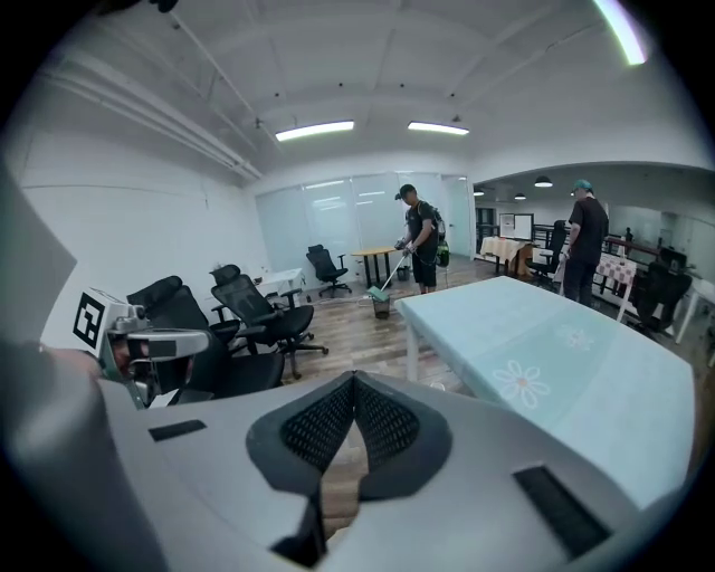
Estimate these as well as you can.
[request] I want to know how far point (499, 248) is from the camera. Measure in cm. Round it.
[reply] Approx. 240 cm.
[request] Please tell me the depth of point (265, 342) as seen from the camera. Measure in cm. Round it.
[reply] Approx. 127 cm.
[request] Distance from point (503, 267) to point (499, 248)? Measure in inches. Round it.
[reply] Approx. 38 in.
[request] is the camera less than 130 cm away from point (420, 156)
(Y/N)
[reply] N.
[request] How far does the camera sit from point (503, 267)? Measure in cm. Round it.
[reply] Approx. 302 cm.
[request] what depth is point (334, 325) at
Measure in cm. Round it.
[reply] Approx. 215 cm.
